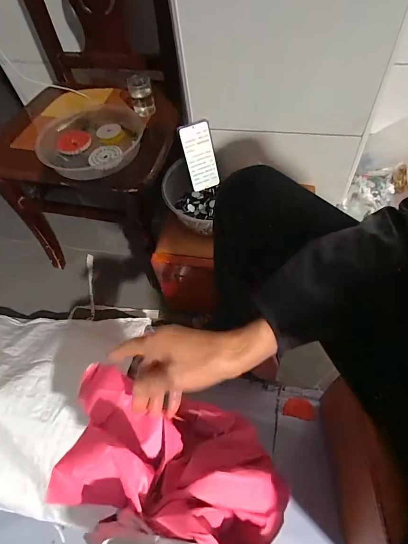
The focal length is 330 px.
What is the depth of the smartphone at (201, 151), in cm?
78.7
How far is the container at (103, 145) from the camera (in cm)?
73.8
